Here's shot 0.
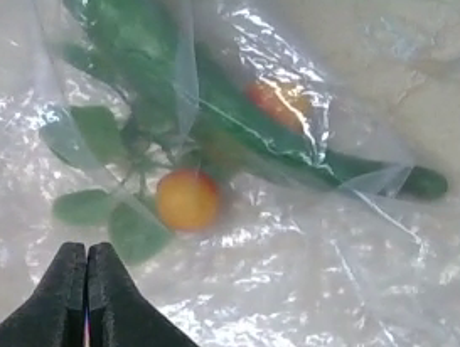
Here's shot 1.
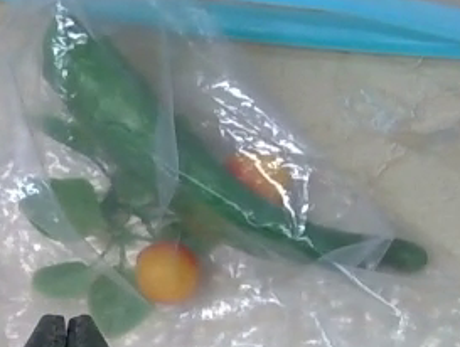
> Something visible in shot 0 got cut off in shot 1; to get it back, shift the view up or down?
down
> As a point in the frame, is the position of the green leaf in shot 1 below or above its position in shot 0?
below
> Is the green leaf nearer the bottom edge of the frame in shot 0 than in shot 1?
no
